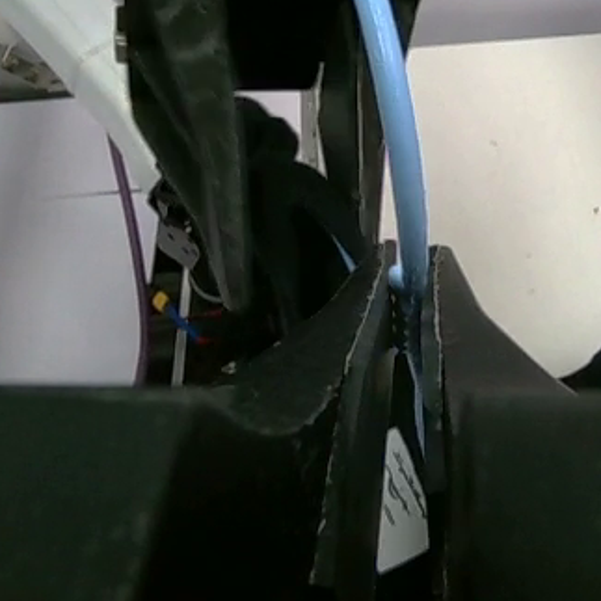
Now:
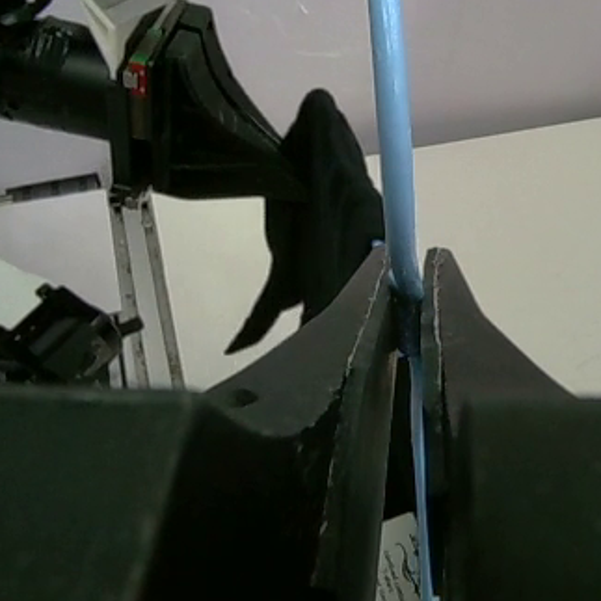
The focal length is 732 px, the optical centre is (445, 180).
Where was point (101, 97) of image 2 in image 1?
moved
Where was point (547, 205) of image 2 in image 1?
out of view
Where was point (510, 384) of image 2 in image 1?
on the gripper
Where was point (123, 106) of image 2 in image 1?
moved
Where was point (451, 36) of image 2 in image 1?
out of view
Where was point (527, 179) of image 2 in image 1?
out of view
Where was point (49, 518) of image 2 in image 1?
on the gripper
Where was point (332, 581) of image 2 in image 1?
on the gripper
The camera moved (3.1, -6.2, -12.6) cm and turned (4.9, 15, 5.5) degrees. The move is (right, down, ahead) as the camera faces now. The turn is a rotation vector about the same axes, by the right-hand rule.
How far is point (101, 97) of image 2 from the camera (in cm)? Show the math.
In image 1: it moved, so can't triangulate
Depth by eye ≈ 36.3 cm
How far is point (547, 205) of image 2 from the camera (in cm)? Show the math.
In image 1: out of view, so can't triangulate
Depth by eye ≈ 93.5 cm
